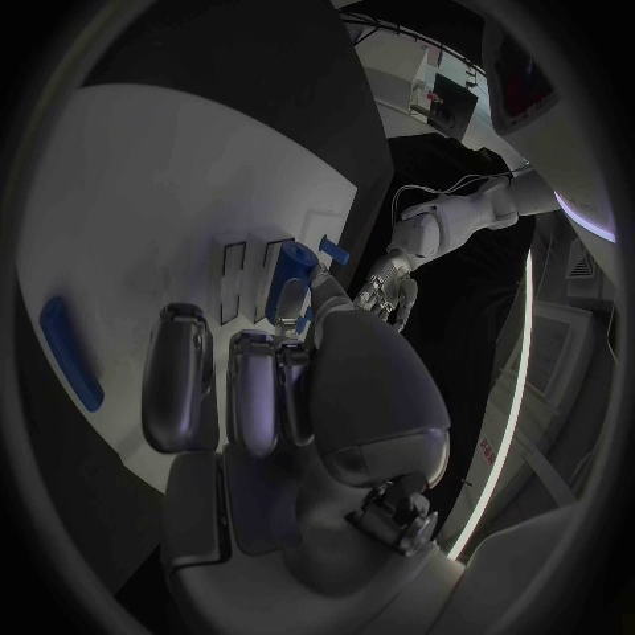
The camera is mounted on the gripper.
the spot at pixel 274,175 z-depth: 11.7 cm
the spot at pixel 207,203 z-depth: 8.3 cm
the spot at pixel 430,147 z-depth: 90.0 cm
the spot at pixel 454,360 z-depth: 66.3 cm
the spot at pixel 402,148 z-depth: 96.7 cm
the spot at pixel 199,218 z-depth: 8.3 cm
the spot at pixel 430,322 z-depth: 71.9 cm
